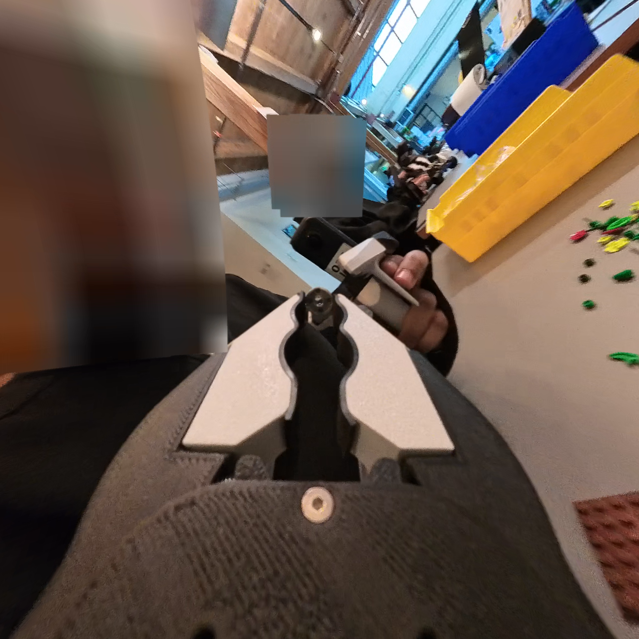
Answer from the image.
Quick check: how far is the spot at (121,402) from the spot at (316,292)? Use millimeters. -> 237 millimeters
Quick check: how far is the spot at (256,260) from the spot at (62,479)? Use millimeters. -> 4218 millimeters
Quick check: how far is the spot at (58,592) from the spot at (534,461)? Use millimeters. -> 253 millimeters
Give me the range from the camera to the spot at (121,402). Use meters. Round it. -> 0.26 meters
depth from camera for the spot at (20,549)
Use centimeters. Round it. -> 18 centimeters
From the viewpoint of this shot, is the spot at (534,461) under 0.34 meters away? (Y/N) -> Y
